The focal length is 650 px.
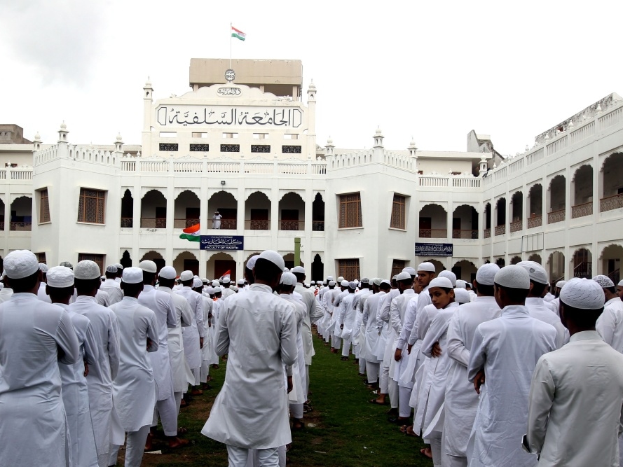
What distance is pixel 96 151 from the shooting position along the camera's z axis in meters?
26.5

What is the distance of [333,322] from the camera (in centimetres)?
1620

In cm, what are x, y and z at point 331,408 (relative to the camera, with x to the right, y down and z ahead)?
(27, 235, 868)

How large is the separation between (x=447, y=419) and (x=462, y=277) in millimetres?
26644

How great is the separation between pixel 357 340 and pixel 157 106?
2362 cm

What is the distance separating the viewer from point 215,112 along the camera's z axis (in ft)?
107

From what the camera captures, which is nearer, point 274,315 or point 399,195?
point 274,315

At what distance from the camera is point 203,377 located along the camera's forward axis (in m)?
10.3

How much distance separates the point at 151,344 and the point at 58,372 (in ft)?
6.31

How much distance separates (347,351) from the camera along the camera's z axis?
1460 cm

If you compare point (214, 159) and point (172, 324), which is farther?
point (214, 159)

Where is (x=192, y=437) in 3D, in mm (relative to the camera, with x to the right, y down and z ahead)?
(-1264, 2163, 6789)

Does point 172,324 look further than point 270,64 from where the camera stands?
No

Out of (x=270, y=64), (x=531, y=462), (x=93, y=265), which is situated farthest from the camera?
(x=270, y=64)

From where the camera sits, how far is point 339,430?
7.39 m

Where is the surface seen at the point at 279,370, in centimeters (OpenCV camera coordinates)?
(-21, 89, 419)

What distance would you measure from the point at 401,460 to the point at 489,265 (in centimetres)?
240

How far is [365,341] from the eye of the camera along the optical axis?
10451 mm

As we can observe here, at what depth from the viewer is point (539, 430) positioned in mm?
3039

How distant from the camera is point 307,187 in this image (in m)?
27.6

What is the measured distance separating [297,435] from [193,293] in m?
2.84

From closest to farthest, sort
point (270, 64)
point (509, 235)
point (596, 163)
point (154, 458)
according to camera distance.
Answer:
point (154, 458) < point (596, 163) < point (509, 235) < point (270, 64)

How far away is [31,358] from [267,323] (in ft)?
4.72
